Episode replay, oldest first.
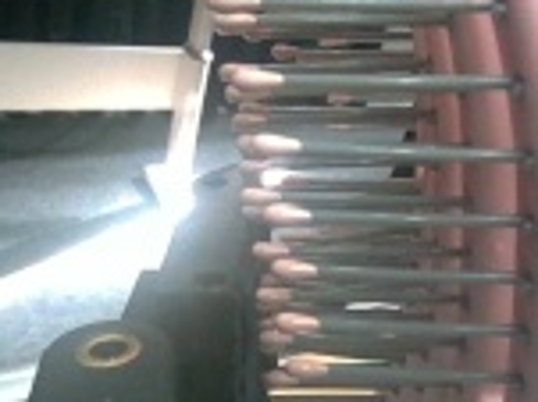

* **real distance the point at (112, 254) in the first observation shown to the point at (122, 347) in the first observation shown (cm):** 165.7
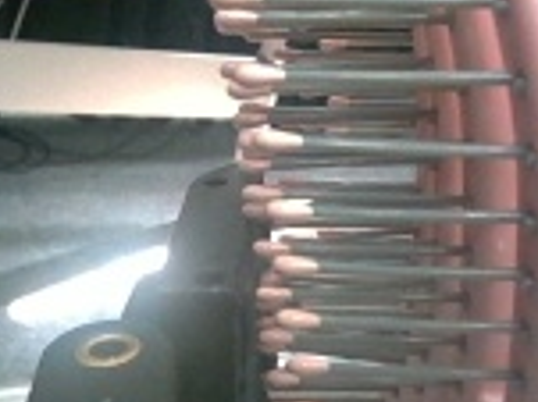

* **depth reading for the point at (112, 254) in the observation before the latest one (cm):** 169.7
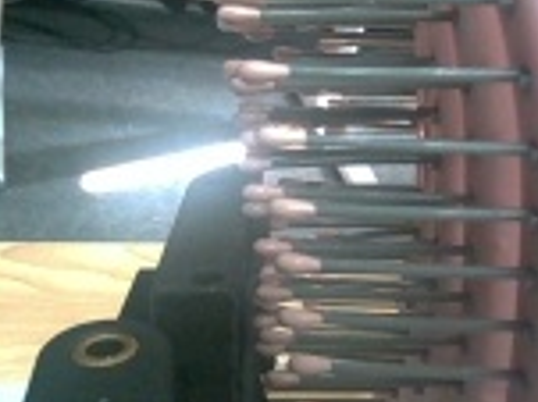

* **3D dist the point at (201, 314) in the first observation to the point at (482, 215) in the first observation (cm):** 3.1
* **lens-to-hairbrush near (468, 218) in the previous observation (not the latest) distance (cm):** 7.3
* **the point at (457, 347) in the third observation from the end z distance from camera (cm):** 7.6
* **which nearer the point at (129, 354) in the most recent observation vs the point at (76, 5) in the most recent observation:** point at (129, 354) in the most recent observation
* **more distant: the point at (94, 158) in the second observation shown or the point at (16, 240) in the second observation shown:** point at (94, 158) in the second observation shown
